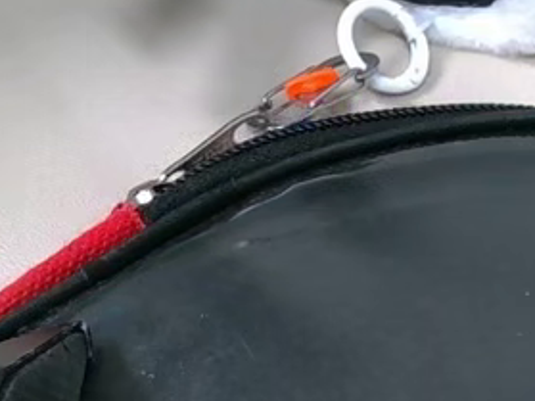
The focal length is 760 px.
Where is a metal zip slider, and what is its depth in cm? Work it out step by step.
Location: (328, 83)
Endpoints: (165, 169), (379, 60)
Size in the image = √((379 − 165)² + (169 − 60)²) = 240 px
True size ≈ 4.6 cm
Distance from the camera = focal length × true size / size in the image = 760 × 4.6 / 240 = 14.6 cm
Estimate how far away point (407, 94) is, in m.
0.14
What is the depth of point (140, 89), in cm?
14.6
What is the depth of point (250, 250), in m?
0.11
